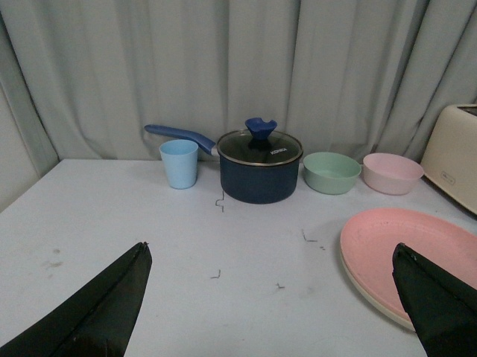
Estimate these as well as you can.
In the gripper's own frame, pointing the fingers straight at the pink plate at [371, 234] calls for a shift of 206 mm right and 241 mm down.
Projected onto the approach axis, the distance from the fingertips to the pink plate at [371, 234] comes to 293 mm.
